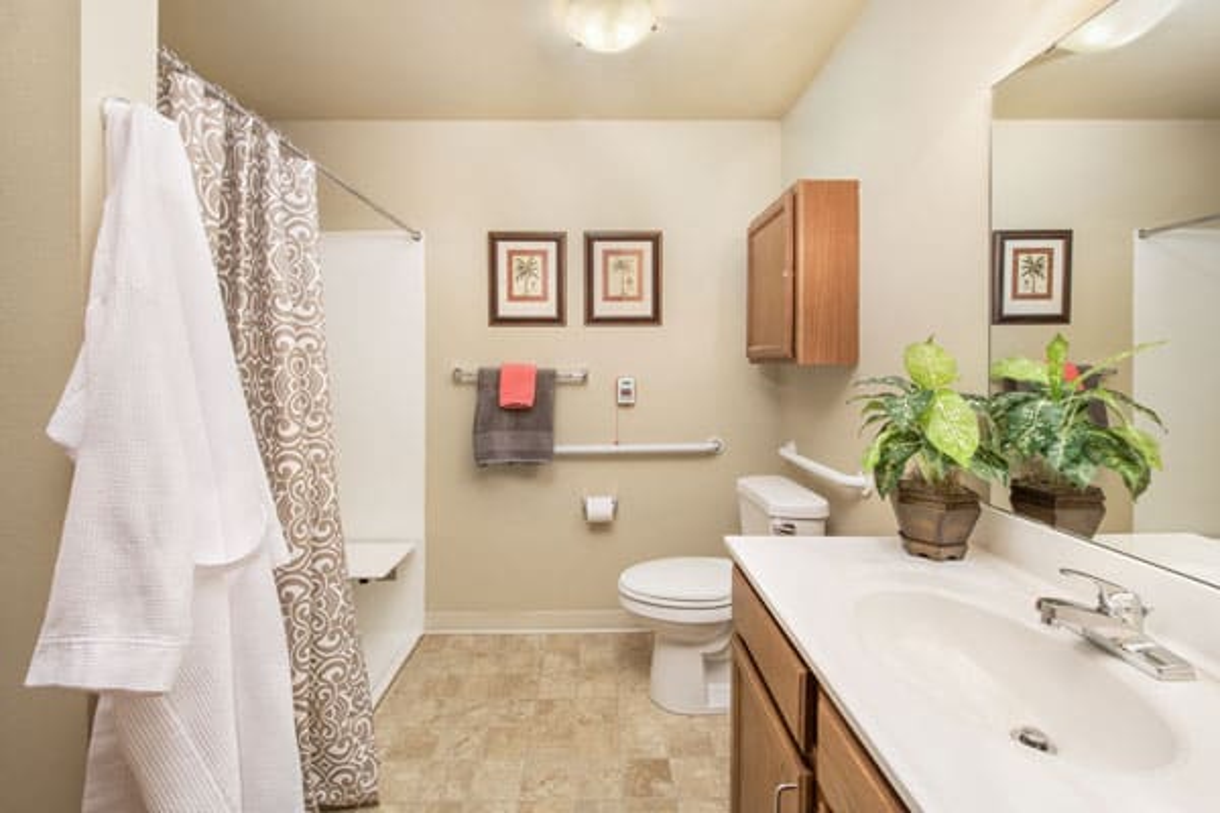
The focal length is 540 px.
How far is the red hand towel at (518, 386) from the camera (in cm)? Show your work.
Endpoints: (518, 363), (518, 409)
Actual size ≈ 20.5 cm
Size in pixels = 409 − 363 = 46 px
Depth = focal length × actual size ÷ size in pixels = 540 × 20.5 ÷ 46 = 240.7 cm
